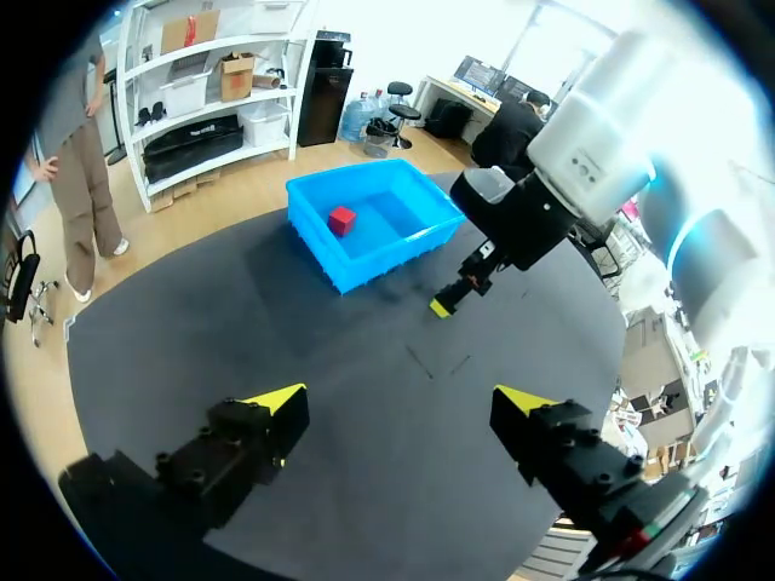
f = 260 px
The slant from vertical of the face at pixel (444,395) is 90°.
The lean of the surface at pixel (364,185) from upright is 5°.
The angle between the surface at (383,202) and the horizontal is 3°.
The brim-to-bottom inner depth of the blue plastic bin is 6.8 centimetres.
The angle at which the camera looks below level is 54°.
